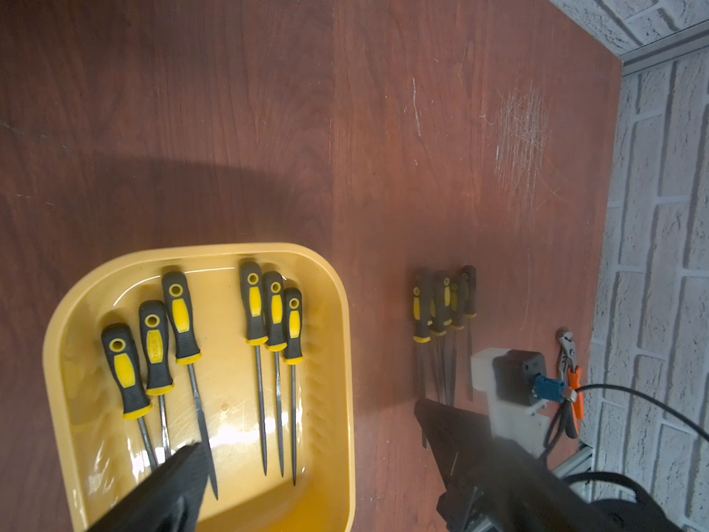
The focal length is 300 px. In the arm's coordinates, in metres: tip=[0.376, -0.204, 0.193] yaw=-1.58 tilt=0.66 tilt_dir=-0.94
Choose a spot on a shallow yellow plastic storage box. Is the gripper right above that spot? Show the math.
Shallow yellow plastic storage box: at (265, 510)
Where the gripper would land: (235, 325)
Gap right in the image ≈ 0.018 m
Gap up in the image ≈ -0.157 m
Image right, in the arm's axes = (cos(yaw), sin(yaw)) = (cos(-1.58), sin(-1.58)) = (-0.009, -1.000)
Image up, in the arm's axes = (-sin(yaw), cos(yaw)) = (1.000, -0.009)
Move = gap right * image right + gap up * image up = 0.018 * (-0.009, -1.000) + (-0.157) * (1.000, -0.009) = (-0.157, -0.017) m
Goal = tip + move = (0.376, -0.204) + (-0.157, -0.017) = (0.219, -0.221) m
Distance to move = sqrt((-0.157)^2 + (-0.017)^2) = 0.158 m
Lined up (within 0.02 m)? 0.158 >= 0.02, so no
